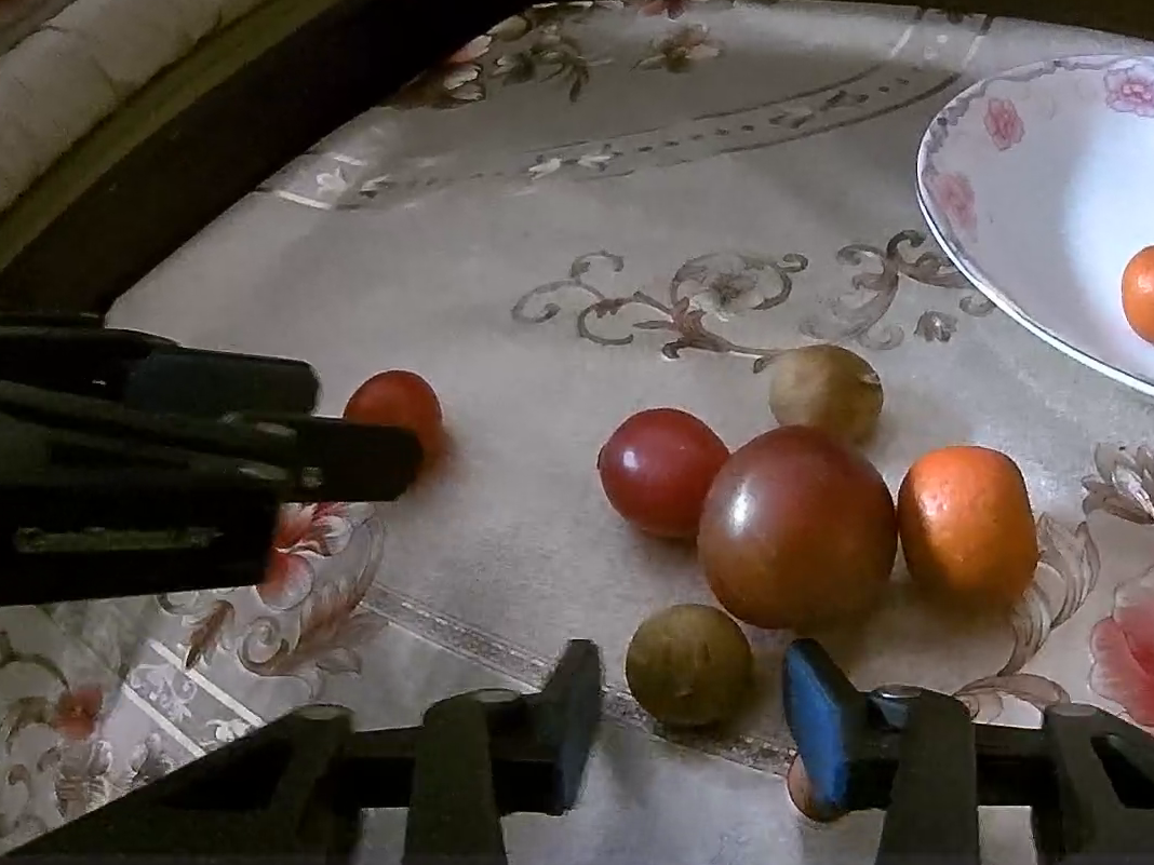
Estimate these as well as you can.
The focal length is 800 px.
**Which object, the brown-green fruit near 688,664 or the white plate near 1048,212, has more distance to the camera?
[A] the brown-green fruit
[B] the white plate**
B

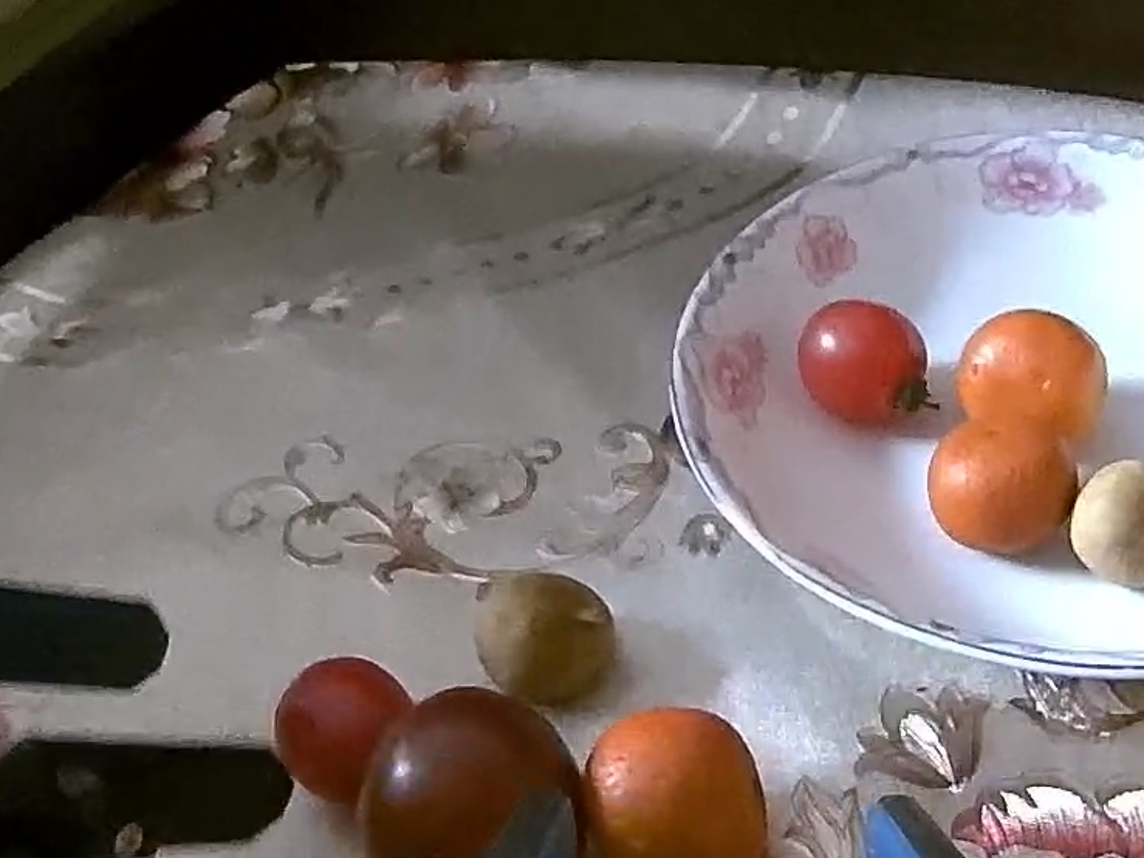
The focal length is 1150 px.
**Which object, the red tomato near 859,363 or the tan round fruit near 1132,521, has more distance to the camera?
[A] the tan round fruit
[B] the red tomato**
B

